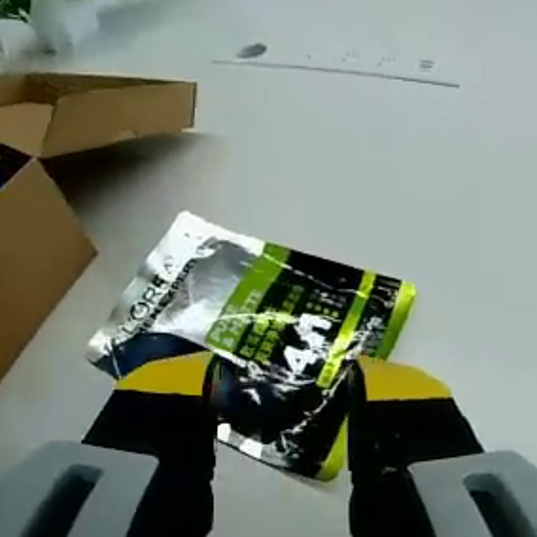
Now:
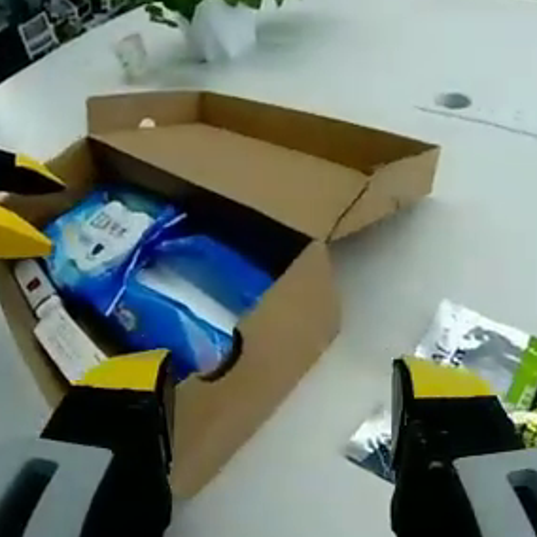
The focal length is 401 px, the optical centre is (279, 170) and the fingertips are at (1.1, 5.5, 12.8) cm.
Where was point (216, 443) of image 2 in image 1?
out of view
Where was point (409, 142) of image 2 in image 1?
[157, 81]
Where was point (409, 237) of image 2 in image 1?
[169, 167]
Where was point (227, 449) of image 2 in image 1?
[3, 361]
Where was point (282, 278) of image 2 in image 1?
[3, 189]
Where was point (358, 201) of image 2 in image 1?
[54, 121]
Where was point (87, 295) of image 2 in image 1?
out of view
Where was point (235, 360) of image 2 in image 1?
out of view
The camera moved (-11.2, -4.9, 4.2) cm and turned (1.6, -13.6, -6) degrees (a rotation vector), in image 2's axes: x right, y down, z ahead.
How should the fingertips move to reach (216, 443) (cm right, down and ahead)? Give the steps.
Match in image 1: out of view, so can't triangulate
Depth by eye ≈ 17.1 cm
Right of the camera ≈ -3.3 cm
Down from the camera ≈ 14.2 cm
From the fingertips = (right, down, depth) − fingertips = (-3.3, 14.2, 17.1) − (1.1, 5.5, 12.8) = (-4.4, 8.7, 4.3) cm
Is that point where the fingertips would close? no
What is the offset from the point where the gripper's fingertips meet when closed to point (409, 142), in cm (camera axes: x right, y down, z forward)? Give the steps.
Match in image 1: (157, 81)
Lens distortion: small
With the camera's turn undone = (157, 81) rotated by (-1.6, 13.6, 6) degrees = (265, 89)
Shift in x = 265 − 409 = -144 px
Pixels from centre = 265 − 279 = -14 px
Depth = (focal length × move right − pixels from centre × move ahead) ÷ shift = (401 × (-11.2) − (-14) × 4.2) ÷ (-144) = (-4491.2 − (-58.8)) ÷ (-144) = -4432.4 ÷ (-144) = 30.8 cm
Right of the camera ≈ 10.4 cm
Down from the camera ≈ -2.2 cm
From the fingertips = (right, down, depth) − fingertips = (10.4, -2.2, 30.8) − (1.1, 5.5, 12.8) = (9.3, -7.7, 18.0) cm
Is that point where the fingertips would close? no
